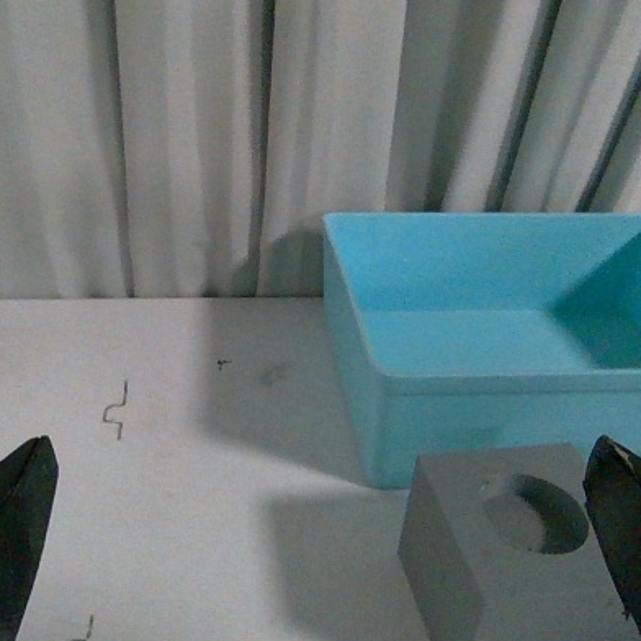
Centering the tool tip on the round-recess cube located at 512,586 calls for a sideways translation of 0.105 m to the right.
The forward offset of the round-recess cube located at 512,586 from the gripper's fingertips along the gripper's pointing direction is 0.103 m.
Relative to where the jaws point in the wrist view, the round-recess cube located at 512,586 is 0.173 m down.
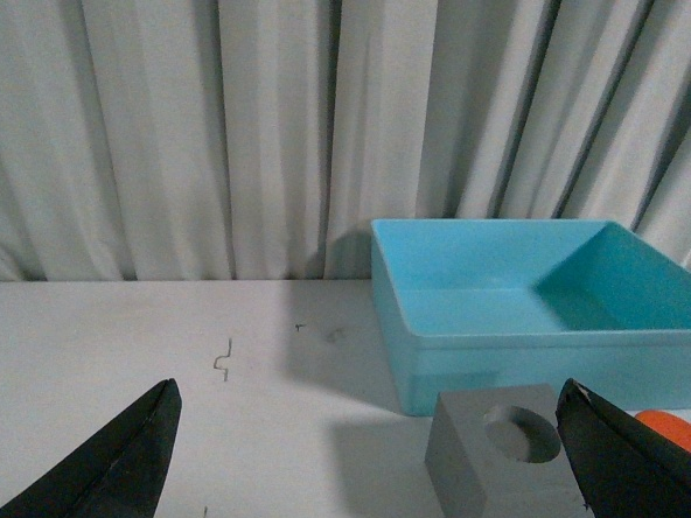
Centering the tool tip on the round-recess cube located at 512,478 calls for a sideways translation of 0.110 m to the right.
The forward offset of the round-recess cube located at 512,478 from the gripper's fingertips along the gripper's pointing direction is 0.108 m.
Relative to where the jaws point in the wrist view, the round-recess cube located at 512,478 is 0.173 m down.
